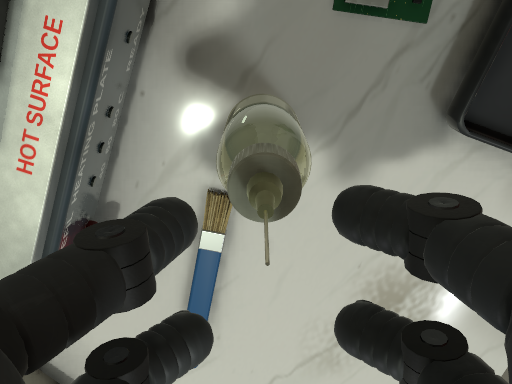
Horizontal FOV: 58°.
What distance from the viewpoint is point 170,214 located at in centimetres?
11.7

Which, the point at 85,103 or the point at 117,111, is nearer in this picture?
the point at 85,103

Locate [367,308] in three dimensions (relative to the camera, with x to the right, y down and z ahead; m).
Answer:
(0.032, 0.033, 0.133)

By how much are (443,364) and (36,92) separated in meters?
0.151

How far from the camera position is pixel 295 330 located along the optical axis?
0.278 metres

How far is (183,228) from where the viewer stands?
0.119 meters

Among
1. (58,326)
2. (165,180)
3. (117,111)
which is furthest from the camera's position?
(165,180)

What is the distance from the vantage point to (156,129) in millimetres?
237

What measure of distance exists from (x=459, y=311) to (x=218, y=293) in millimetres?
141

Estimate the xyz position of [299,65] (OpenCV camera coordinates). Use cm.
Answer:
(2.1, -6.1, 22.6)

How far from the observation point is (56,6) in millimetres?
152

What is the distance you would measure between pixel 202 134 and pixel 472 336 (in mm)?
199

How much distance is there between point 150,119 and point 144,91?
14mm

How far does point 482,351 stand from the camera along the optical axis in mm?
283

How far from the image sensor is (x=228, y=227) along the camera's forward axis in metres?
0.255

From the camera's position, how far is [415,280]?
0.266 metres

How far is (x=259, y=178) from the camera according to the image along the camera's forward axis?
146mm

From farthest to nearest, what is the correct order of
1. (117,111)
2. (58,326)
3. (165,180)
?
1. (165,180)
2. (117,111)
3. (58,326)

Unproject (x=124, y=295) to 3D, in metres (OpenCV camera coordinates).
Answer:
(-0.028, 0.022, 0.099)

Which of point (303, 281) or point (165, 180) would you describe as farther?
point (303, 281)

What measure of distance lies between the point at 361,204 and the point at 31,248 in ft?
0.436

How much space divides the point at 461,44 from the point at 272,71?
0.091 m

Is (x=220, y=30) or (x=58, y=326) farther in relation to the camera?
(x=220, y=30)
